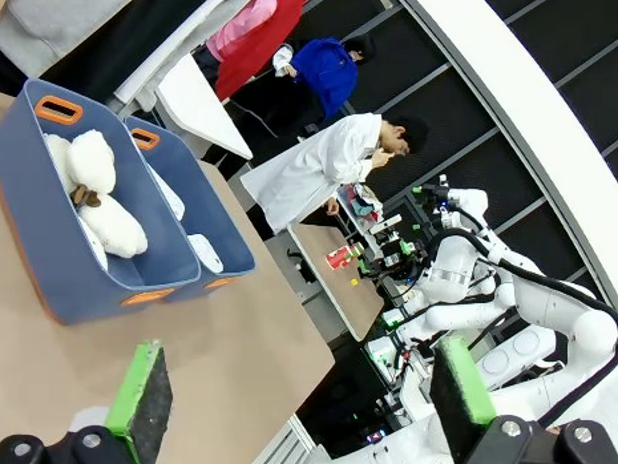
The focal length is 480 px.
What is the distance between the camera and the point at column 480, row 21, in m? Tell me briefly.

The depth is 3.85 meters.

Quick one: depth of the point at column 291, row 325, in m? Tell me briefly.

Roughly 1.03 meters.

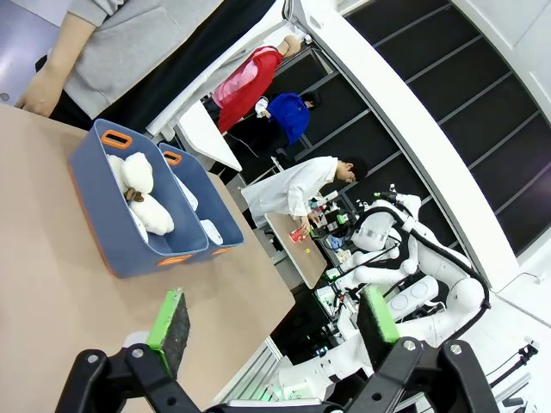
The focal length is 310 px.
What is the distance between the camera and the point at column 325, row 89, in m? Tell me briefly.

The depth is 4.31 meters.

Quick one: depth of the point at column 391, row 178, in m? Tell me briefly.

Roughly 3.85 meters.

